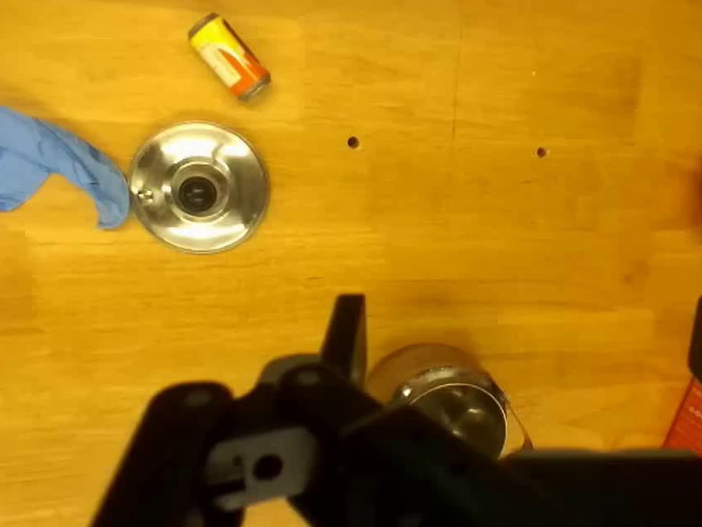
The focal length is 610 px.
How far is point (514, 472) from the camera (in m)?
0.084
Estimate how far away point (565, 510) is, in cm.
7.4
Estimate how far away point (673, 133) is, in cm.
54.5
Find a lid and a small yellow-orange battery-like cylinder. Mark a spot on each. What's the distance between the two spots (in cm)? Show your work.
Lid: at (197, 173), depth ≈ 42.1 cm
Small yellow-orange battery-like cylinder: at (216, 42), depth ≈ 40.0 cm
Offset across the image ≈ 8.5 cm
Depth offset = 42.1 - 40.0 = 2.1 cm
Straight-line distance = √(offset across the image² + depth offset²) = √(8.5² + 2.1²) = 8.8 cm
